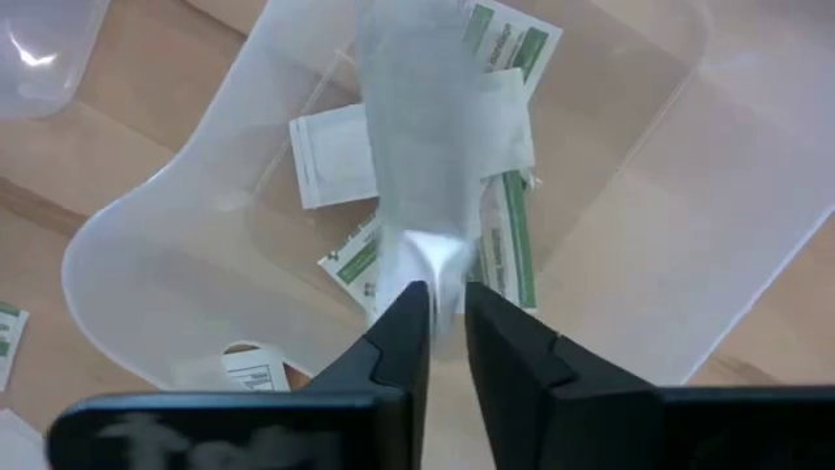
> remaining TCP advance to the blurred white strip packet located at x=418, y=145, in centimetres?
4.8 cm
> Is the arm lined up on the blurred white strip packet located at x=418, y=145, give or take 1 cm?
No
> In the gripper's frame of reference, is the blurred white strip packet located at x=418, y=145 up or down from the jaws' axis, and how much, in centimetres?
Up: 3.3 cm
